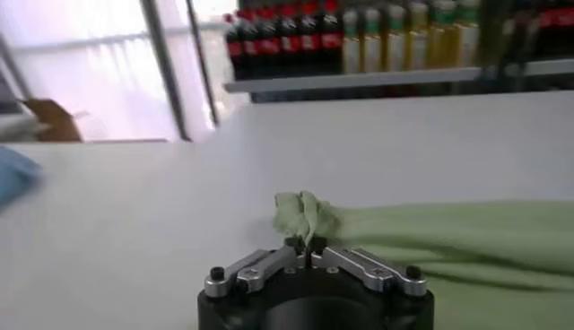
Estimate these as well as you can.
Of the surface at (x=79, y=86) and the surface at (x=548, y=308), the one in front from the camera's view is the surface at (x=548, y=308).
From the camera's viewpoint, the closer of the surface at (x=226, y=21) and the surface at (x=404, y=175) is the surface at (x=404, y=175).
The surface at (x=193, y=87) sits 190 centimetres from the camera.
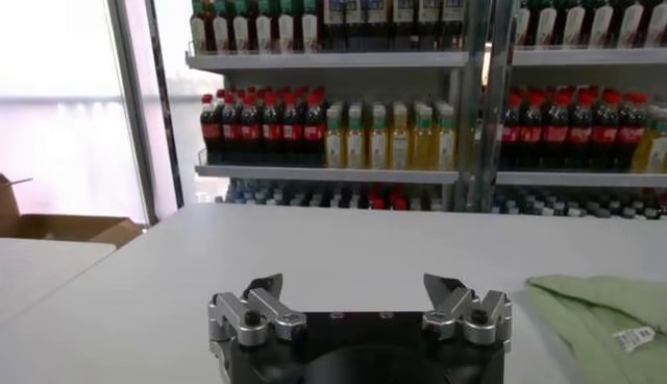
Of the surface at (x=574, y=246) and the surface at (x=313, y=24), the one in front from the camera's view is the surface at (x=574, y=246).
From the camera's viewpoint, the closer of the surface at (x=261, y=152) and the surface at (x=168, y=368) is the surface at (x=168, y=368).
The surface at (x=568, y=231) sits 53 centimetres from the camera.
